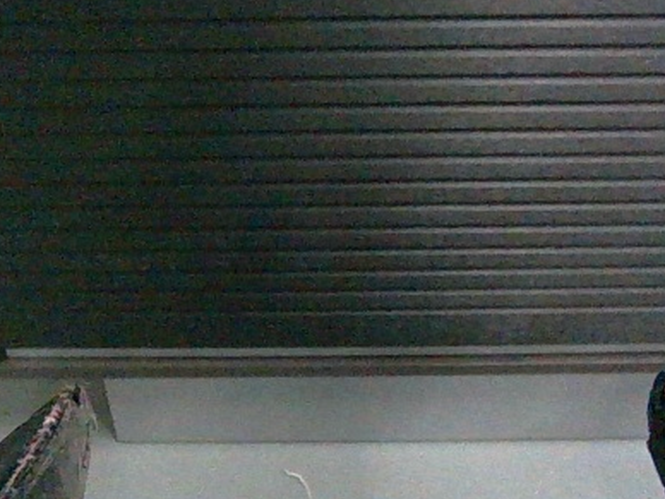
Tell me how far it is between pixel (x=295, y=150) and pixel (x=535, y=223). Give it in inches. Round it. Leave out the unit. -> 9
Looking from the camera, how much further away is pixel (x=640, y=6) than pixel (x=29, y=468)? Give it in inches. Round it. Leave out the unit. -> 18
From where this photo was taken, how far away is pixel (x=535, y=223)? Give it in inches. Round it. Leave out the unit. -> 24
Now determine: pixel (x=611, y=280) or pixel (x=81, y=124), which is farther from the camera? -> pixel (x=611, y=280)
